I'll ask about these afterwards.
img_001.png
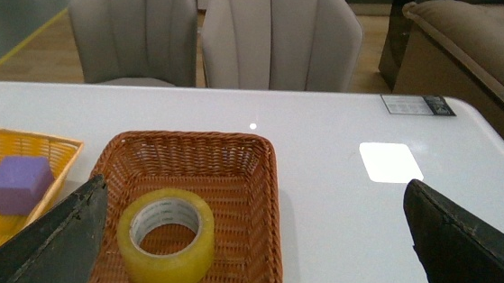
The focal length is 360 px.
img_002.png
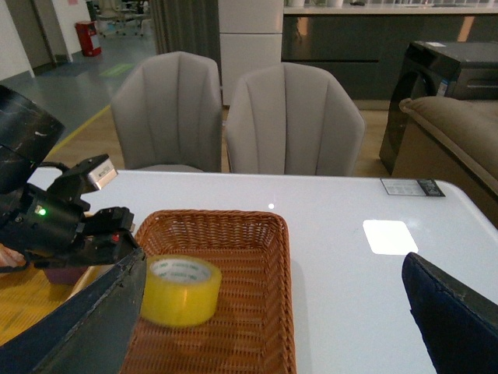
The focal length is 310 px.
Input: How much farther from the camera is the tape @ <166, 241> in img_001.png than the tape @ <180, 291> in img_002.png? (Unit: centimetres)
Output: 12.7 cm
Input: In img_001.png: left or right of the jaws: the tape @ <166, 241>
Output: left
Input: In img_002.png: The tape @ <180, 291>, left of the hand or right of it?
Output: left
